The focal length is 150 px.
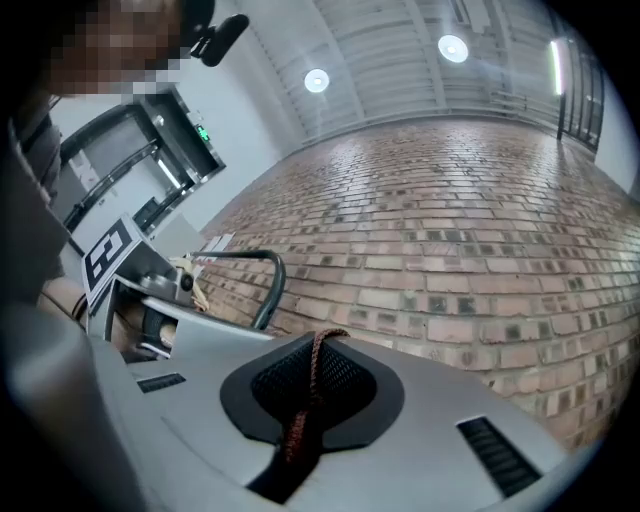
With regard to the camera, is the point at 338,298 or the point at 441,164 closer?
the point at 338,298

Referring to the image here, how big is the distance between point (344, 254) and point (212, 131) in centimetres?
327.2

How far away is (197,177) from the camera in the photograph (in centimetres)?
185.2

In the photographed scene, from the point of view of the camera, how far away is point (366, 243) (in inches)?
20.61

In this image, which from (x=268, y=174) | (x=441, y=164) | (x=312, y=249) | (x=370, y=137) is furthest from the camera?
(x=268, y=174)

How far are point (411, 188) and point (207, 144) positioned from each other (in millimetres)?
3049

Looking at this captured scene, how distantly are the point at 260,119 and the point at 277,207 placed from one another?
3.334 meters

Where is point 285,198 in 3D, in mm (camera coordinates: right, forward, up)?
(-296, 1169, 454)

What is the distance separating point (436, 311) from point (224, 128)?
3.717 meters

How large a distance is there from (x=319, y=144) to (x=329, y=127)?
1.042 meters

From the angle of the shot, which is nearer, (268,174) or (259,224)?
(259,224)

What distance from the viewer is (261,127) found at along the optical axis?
8.931 feet

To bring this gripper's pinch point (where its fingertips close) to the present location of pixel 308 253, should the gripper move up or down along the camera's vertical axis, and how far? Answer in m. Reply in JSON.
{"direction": "up", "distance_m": 0.055}

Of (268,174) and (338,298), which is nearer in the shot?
(338,298)

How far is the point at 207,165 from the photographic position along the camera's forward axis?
2.000m

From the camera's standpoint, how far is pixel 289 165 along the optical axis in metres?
2.234

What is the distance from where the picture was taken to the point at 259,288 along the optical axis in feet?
1.934

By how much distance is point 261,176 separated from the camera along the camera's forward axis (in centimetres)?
272.3

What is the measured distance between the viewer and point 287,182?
1.494 metres

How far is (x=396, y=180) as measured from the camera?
2.393 feet

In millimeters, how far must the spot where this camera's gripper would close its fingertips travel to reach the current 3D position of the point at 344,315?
312

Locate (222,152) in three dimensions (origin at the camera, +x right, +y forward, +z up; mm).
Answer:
(-1808, 2141, 1853)

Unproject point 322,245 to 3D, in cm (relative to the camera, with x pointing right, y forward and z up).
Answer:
(0.3, 60.9, 3.5)

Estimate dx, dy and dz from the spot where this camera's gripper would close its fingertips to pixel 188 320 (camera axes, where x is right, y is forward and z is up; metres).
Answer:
(-0.081, -0.031, 0.009)

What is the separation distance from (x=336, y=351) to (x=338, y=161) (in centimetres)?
160.0

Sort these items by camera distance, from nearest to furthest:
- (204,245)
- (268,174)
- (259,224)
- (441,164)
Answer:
1. (441,164)
2. (259,224)
3. (204,245)
4. (268,174)

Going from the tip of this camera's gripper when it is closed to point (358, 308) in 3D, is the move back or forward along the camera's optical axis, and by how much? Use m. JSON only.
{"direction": "forward", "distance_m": 0.280}
